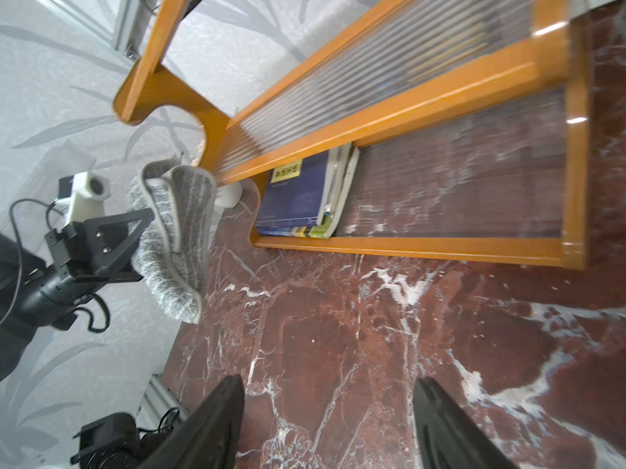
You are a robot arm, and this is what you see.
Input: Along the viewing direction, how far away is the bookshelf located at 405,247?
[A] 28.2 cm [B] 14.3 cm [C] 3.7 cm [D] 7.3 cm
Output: A
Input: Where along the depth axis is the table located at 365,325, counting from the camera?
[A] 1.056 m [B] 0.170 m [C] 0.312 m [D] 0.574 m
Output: C
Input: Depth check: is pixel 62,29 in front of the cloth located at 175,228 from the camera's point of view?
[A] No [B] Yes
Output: A
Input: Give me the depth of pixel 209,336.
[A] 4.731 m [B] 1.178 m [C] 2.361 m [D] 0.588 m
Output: D
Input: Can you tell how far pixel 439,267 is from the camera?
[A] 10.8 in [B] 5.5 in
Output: A
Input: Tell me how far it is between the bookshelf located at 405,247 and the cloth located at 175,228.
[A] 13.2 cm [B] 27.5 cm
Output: B
